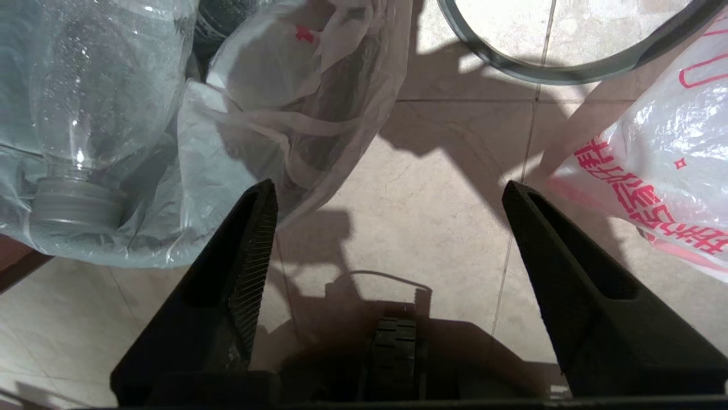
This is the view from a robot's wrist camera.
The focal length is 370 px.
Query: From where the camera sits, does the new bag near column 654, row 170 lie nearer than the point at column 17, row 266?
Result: Yep
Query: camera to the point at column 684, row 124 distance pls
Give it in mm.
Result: 276 millimeters
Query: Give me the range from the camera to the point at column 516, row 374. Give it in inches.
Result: 22.5 inches
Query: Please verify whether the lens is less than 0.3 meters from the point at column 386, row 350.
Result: Nope
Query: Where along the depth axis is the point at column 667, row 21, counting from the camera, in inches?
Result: 12.2 inches
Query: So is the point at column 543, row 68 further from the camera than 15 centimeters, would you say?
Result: Yep
